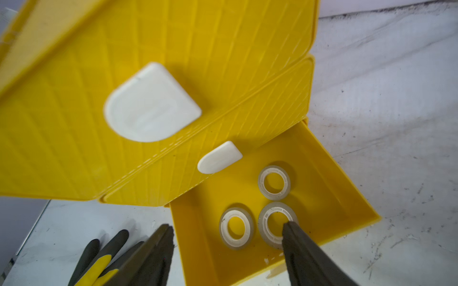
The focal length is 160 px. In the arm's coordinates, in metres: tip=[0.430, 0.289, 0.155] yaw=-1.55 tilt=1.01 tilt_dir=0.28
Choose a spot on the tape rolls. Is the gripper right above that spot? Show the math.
Tape rolls: pixel (274, 195)
Going straight down, the gripper lands at: (263, 232)
Error right in the picture: about 0.017 m
Error up in the picture: about 0.040 m
Picture right, in the arm's axes = (cos(yaw), sin(yaw)) = (cos(-1.55), sin(-1.55)) = (0.021, -1.000)
Picture up, in the arm's axes = (-sin(yaw), cos(yaw)) = (1.000, 0.021)
Move = error right * picture right + error up * picture up = 0.017 * (0.021, -1.000) + 0.040 * (1.000, 0.021) = (0.040, -0.016) m
New position = tip + move = (0.430, 0.289) + (0.040, -0.016) = (0.470, 0.273) m
Distance to move = sqrt(0.040^2 + (-0.016)^2) = 0.043 m
Lined up (within 0.02 m)? 0.043 >= 0.02, so no
